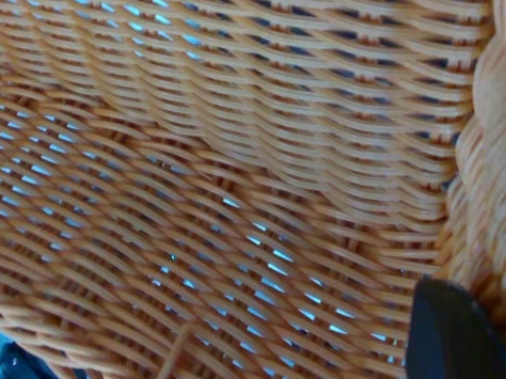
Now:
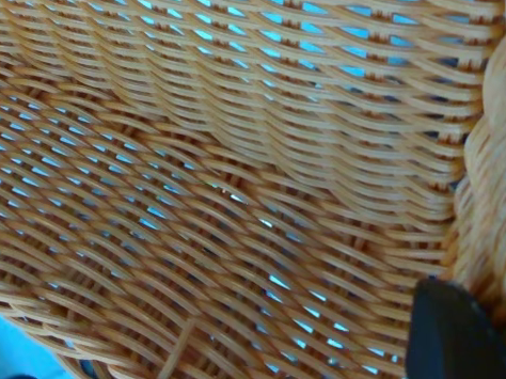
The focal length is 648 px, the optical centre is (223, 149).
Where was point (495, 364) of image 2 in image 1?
on the gripper
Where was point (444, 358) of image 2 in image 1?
on the gripper
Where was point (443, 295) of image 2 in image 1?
on the gripper
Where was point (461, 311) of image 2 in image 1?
on the gripper
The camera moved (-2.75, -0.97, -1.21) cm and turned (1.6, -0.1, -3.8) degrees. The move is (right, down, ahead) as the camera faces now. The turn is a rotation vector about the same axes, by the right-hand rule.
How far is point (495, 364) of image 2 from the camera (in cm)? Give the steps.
Match in image 1: it moves with the camera, so can't triangulate
Depth by eye ~ 9.4 cm
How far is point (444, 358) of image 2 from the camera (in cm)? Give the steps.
Match in image 1: it moves with the camera, so can't triangulate
Depth by eye ~ 9.6 cm
